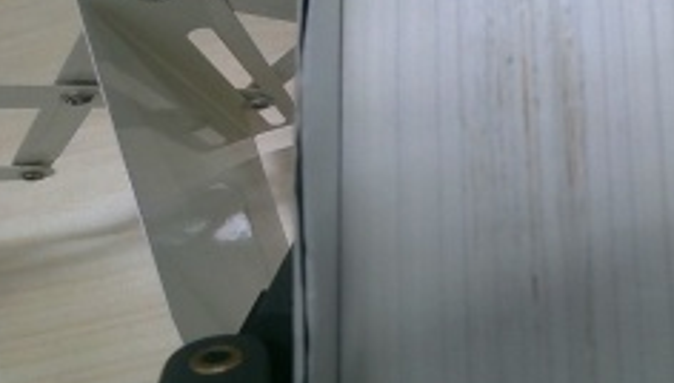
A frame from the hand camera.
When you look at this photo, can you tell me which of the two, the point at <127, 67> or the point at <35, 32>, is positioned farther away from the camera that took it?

point at <35, 32>

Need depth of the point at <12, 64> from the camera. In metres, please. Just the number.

0.294

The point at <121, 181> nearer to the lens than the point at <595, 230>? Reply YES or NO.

NO

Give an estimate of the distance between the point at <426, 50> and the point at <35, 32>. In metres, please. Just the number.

0.274

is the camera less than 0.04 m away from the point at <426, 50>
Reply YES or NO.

NO

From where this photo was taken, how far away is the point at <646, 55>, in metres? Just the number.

0.061

